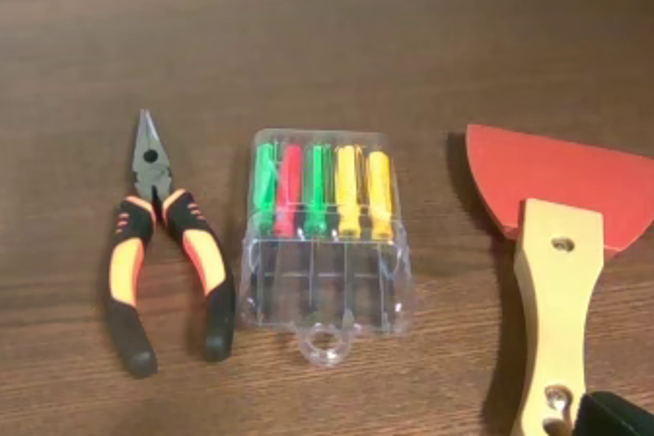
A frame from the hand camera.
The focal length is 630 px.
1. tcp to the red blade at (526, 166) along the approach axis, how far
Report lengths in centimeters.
about 22.6 cm
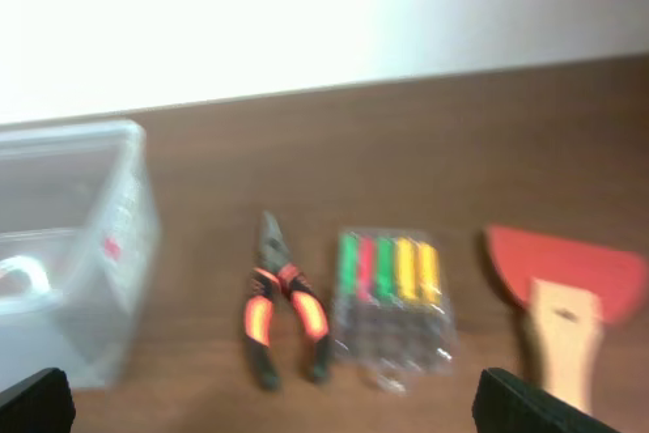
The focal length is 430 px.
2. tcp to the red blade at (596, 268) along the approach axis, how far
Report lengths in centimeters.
about 18.4 cm
